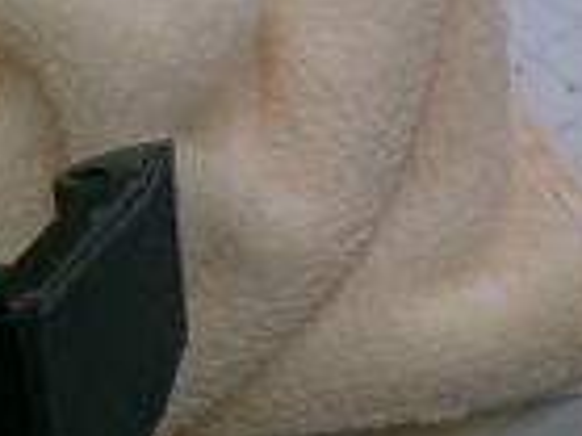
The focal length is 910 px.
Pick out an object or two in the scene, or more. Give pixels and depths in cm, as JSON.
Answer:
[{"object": "towel", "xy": [27, 77], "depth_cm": 13.0}]

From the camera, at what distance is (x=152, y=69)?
5.10 inches

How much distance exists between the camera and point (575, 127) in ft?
0.669

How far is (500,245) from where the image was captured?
0.157 metres

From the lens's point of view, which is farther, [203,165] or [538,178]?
[538,178]

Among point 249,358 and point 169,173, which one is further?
point 249,358

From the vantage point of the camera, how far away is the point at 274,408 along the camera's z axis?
14.6 centimetres

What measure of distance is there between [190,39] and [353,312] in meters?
0.050

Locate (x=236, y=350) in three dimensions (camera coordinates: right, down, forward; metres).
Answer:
(-0.008, 0.019, 0.139)

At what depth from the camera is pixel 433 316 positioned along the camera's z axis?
0.148 meters

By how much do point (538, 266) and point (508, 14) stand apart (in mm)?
103

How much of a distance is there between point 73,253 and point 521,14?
0.606ft

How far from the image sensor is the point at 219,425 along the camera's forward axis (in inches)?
5.77

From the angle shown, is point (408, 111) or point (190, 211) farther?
point (408, 111)

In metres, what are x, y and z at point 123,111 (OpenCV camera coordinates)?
(-0.022, -0.015, 0.125)

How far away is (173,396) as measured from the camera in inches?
5.33

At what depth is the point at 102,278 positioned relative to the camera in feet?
0.260
